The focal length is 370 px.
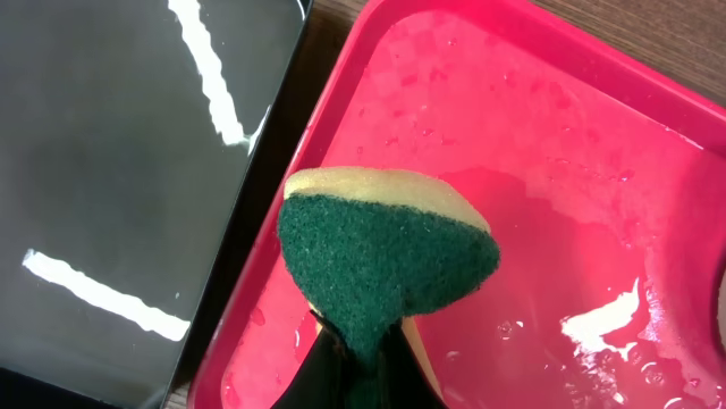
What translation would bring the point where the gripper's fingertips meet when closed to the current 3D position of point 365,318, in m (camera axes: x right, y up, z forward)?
(0.001, 0.009, -0.016)

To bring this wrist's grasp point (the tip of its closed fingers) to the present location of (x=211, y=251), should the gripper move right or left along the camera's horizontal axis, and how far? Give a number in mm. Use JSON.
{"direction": "left", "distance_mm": 84}

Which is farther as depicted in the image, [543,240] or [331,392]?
[543,240]

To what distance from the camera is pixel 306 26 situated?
190mm

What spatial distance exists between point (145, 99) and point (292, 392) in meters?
0.189

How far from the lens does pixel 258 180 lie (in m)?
0.203

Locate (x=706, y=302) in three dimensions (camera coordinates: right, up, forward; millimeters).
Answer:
(204, -58, 217)

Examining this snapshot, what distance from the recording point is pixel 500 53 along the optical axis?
0.196 meters

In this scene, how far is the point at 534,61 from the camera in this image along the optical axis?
197 mm

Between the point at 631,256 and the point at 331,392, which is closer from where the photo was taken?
the point at 331,392

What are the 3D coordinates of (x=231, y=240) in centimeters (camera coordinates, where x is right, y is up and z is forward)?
(-7.4, -1.9, 20.7)

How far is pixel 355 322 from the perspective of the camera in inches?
3.13

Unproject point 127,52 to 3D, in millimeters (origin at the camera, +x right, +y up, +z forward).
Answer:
(-124, 80, 191)

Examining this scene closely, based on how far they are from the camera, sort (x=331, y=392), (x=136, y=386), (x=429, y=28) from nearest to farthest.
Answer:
(x=331, y=392), (x=429, y=28), (x=136, y=386)

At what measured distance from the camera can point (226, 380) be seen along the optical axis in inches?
8.58

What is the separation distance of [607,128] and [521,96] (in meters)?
0.053

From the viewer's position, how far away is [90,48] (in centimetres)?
19.0

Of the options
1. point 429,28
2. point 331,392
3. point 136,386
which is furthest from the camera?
point 136,386

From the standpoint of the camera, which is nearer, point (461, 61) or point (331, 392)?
point (331, 392)

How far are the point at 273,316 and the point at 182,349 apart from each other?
0.055 meters

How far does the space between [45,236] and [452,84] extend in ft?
0.783

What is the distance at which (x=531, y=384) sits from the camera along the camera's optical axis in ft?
0.729

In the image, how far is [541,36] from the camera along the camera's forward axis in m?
0.187

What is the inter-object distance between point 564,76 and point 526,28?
0.035 m

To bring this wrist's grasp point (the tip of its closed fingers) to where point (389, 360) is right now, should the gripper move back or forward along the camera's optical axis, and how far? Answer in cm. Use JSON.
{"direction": "back", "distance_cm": 2.3}

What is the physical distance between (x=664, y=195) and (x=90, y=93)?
322 mm

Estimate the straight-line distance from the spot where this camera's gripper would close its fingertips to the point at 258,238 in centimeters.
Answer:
11.3
